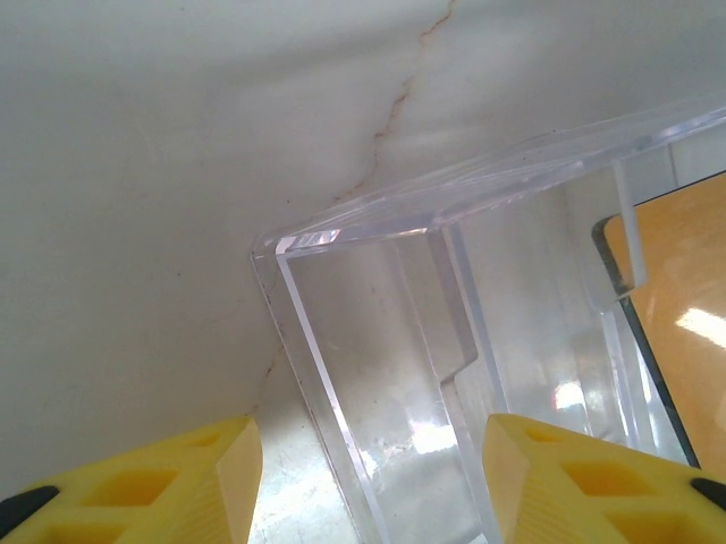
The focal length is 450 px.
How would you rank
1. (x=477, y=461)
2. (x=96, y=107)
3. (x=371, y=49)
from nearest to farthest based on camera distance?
(x=96, y=107), (x=371, y=49), (x=477, y=461)

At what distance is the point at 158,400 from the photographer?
0.091 metres

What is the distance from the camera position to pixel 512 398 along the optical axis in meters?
0.132

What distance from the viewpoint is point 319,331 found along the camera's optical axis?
105mm

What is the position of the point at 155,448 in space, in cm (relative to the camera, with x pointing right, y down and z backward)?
(-3.6, 3.0, -7.6)

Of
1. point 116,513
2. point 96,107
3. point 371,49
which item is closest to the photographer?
point 116,513

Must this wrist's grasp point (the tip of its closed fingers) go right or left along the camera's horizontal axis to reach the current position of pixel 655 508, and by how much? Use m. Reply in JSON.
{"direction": "right", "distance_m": 0.036}

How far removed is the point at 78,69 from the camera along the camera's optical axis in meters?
0.081

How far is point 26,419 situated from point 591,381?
0.495ft

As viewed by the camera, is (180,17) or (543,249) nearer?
(180,17)

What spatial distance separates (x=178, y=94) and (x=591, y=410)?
15.0cm

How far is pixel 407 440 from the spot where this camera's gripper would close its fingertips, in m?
0.028

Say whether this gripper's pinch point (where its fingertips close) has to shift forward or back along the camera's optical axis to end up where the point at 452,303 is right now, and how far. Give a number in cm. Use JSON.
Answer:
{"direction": "forward", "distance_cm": 2.7}

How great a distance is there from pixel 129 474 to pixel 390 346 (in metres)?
0.063

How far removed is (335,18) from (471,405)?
105mm

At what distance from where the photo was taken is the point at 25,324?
81 mm

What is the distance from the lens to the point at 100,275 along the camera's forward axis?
0.085 m

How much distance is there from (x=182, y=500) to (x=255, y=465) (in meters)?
0.032

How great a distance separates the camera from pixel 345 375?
10.9cm

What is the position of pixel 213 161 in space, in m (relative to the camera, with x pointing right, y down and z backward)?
(-0.031, -0.023, -0.092)

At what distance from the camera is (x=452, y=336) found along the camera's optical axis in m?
0.121

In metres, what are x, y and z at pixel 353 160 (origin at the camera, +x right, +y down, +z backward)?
(-0.002, -0.026, -0.105)

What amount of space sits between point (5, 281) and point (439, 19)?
4.39 inches

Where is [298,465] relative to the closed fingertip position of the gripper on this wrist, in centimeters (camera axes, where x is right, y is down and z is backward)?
(-1.7, 1.1, -1.2)

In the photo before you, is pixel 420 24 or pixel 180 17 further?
pixel 420 24

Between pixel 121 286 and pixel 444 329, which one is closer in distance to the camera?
pixel 121 286

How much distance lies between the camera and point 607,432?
0.493ft
